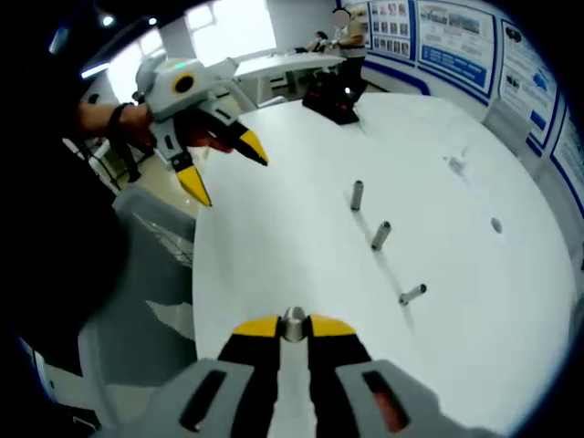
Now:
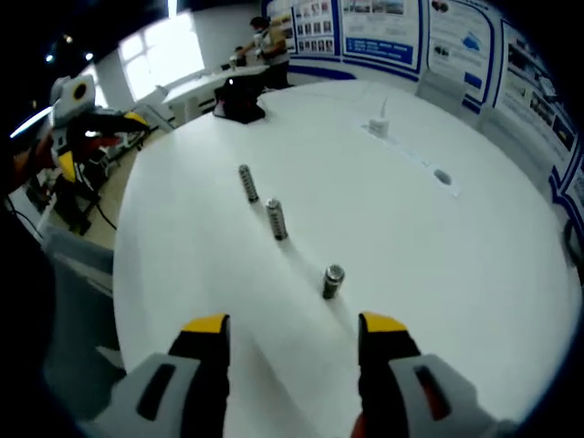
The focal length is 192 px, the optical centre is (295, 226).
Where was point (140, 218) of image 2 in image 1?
[232, 195]
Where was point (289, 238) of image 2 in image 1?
[382, 250]
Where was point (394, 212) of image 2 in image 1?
[457, 248]
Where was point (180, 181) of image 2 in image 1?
[278, 168]
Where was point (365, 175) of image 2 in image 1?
[442, 210]
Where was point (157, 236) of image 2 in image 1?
[256, 219]
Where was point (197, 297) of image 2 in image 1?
[299, 284]
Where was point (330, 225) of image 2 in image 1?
[413, 248]
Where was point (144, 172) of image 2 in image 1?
hidden
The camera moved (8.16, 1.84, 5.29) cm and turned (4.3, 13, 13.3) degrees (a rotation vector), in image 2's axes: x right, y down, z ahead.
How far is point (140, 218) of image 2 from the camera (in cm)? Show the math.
Same point in image 1: (232, 195)
Lens distortion: too large to triangulate
Depth by eye ≈ 27.5 cm
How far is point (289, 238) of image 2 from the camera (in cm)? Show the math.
Same point in image 1: (382, 250)
Lens distortion: too large to triangulate
Depth by eye ≈ 22.3 cm
